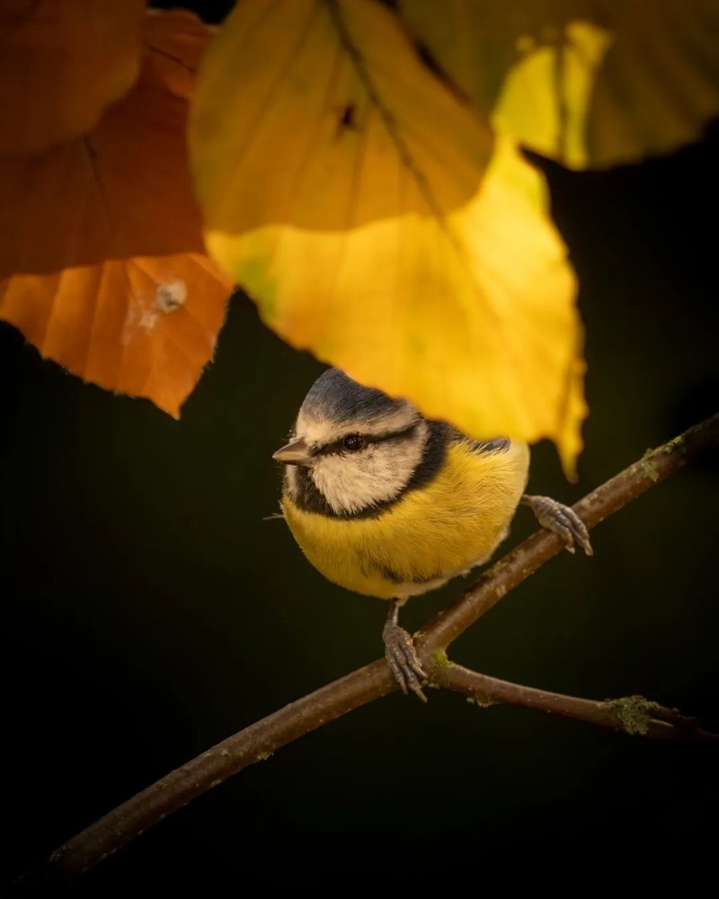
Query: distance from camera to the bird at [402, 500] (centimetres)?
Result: It's about 28.2 cm away.
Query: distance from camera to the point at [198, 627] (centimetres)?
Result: It's about 26.6 cm away.
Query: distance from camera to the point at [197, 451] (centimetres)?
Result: It's about 25.9 cm away.
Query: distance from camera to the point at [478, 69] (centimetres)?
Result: It's about 18.7 cm away.
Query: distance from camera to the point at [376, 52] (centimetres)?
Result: It's about 19.1 cm away.
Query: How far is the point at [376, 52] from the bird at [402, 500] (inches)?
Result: About 4.5 in apart.
